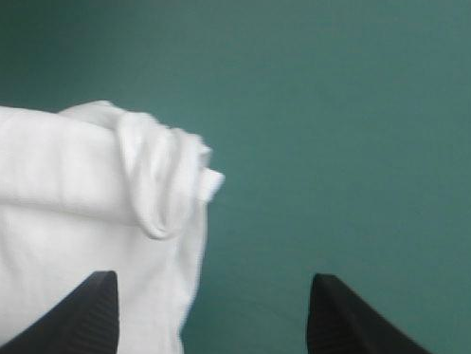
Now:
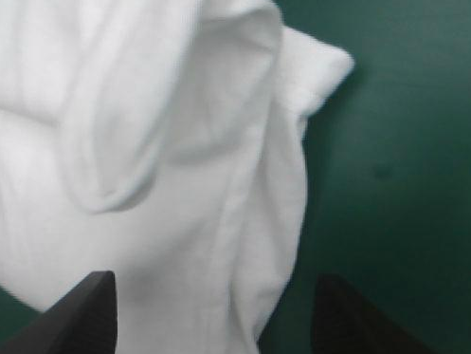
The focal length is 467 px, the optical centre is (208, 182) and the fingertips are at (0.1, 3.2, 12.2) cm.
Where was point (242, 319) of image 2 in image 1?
[172, 323]
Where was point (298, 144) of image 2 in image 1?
[203, 217]
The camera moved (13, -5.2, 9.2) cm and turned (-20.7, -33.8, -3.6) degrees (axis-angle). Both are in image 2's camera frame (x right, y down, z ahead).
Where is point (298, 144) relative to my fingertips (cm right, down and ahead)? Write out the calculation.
Same point in image 1: (203, 217)
Lens distortion: small
With the camera's turn undone = (203, 217) rotated by (20.7, 33.8, 3.6) degrees = (528, 38)
Parallax in x = 528 - 298 = 230 px
Pixels from centre = 528 - 208 = 320 px
Depth = (focal length * move right - pixels from centre * move ahead) / parallax = (467 * 13 - 320 * 9.2) / 230 = (6071 - 2944) / 230 = 3127 / 230 = 13.6 cm
Right of the camera = (x - centre x) * depth / focal length = (298 - 208) * 13.6 / 467 = 2.6 cm
Down from the camera = (y - centre y) * depth / focal length = (144 - 182) * 13.6 / 467 = -1.1 cm
Offset = (right, down, depth) - fingertips = (2.6, -1.1, 13.6) - (0.1, 3.2, 12.2) = (2.5, -4.3, 1.4) cm
Would closing now pinch that exact spot? no
